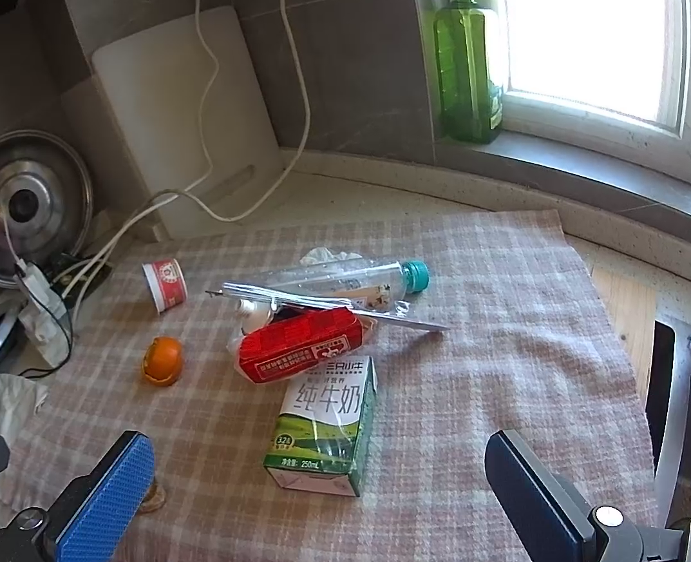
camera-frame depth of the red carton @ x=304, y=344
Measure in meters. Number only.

0.249

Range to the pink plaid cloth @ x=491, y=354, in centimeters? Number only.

33.8

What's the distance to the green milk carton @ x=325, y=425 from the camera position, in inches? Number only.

10.5

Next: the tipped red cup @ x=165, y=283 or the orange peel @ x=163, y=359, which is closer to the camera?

orange peel

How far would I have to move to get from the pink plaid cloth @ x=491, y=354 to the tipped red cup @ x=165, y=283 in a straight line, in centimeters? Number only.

37.3

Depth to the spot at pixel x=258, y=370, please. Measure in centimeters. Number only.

25.1

